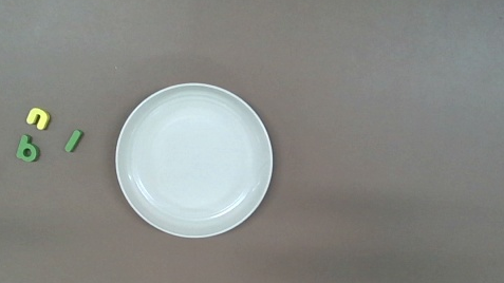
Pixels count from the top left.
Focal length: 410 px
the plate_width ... 20 cm.
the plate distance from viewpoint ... 54 cm.
